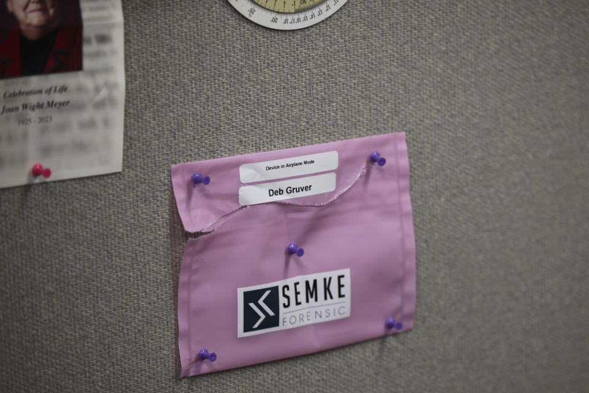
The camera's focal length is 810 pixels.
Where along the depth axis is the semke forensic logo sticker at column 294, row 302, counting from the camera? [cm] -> 70.4 centimeters from the camera.
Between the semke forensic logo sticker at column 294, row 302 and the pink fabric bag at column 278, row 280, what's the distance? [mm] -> Best guess: 25 millimeters.
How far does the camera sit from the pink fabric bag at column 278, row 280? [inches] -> It's 27.5 inches away.
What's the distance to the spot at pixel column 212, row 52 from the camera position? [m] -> 0.655 meters, roughly.
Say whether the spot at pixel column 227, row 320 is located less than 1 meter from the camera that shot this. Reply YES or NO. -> YES
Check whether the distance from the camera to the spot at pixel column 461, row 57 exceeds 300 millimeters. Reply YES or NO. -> YES
